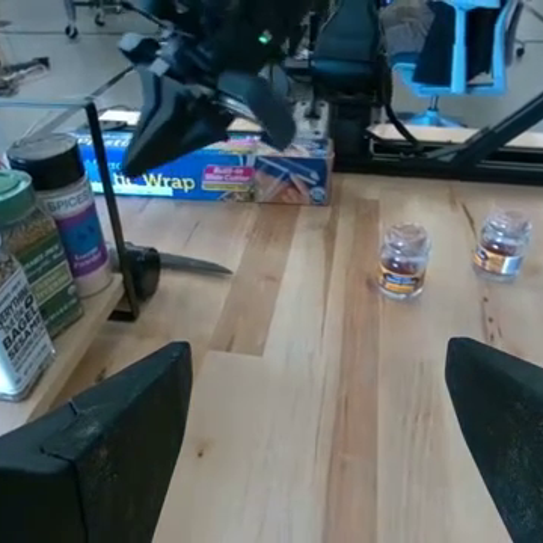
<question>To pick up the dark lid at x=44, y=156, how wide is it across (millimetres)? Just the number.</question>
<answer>37</answer>
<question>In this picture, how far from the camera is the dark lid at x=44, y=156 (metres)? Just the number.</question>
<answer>0.295</answer>
